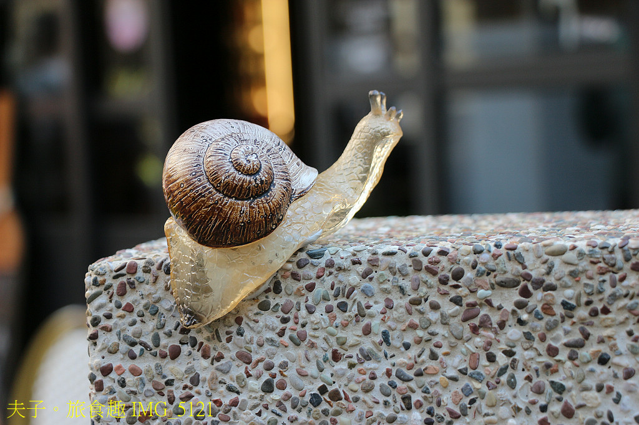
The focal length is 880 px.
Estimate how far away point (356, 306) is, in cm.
43.5
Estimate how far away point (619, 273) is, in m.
0.413
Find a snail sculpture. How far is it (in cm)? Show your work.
Pixel: (257, 204)
Endpoints: (170, 261), (400, 111)
Apparent size = √((400 − 170)² + (261 − 111)²) = 275 px
Actual size ≈ 13.5 cm
Distance from the camera = focal length × actual size / apparent size = 880 × 13.5 / 275 = 43.2 cm
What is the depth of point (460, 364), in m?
0.425
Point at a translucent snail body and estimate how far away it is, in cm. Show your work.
Pixel: (294, 229)
Endpoints: (178, 301), (400, 129)
Apparent size = √((400 − 178)² + (301 − 129)²) = 281 px
Actual size ≈ 14.2 cm
Distance from the camera = focal length × actual size / apparent size = 880 × 14.2 / 281 = 44.5 cm
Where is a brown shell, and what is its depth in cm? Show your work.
Pixel: (231, 182)
Endpoints: (163, 187), (316, 176)
Apparent size = √((316 − 163)² + (187 − 176)²) = 153 px
Actual size ≈ 7.3 cm
Distance from the camera = focal length × actual size / apparent size = 880 × 7.3 / 153 = 42.0 cm
